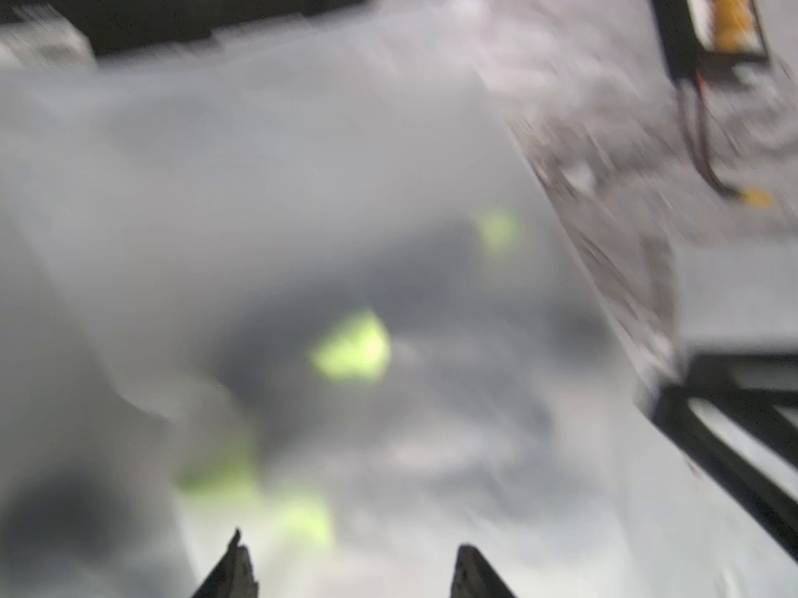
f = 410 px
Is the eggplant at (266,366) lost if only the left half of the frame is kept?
no
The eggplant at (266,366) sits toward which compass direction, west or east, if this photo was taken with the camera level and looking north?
west
